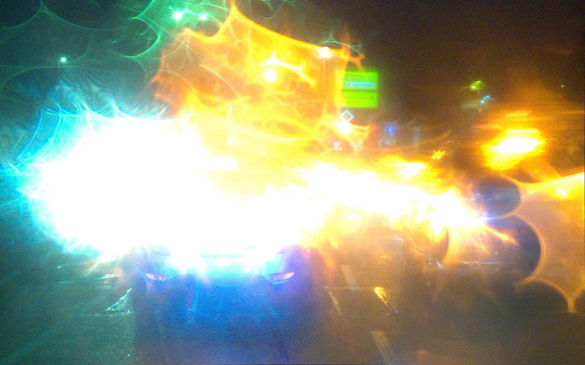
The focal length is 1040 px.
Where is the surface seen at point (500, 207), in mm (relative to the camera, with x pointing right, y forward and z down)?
(2165, 10765, 294)

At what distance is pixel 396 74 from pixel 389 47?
4.68ft

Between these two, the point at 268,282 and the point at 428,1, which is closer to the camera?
the point at 268,282

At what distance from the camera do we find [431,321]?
33.4 feet

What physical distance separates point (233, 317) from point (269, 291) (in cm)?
41

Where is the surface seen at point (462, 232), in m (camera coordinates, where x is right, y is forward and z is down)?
(1.77, 10.74, 0.55)

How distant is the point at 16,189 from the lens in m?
40.8

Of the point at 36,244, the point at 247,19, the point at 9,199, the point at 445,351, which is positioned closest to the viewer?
the point at 445,351

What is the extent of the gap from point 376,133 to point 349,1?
23.1ft

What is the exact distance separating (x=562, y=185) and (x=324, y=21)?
45265 mm

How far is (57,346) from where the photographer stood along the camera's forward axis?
8682 millimetres

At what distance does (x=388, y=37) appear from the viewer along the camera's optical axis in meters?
55.1

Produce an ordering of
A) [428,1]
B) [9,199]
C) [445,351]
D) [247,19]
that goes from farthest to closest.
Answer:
[428,1]
[9,199]
[247,19]
[445,351]

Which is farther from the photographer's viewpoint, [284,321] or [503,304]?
[503,304]

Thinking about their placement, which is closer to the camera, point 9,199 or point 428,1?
point 9,199

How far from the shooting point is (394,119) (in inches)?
2032

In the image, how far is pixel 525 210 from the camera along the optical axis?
35.1 feet

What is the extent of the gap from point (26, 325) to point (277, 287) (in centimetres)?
230

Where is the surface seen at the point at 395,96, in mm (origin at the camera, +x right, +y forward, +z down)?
(5582, 55414, -4333)

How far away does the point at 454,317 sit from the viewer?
34.2 ft

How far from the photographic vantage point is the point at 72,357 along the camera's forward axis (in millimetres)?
8061

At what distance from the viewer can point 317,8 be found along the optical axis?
2167 inches

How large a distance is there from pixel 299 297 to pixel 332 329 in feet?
1.49
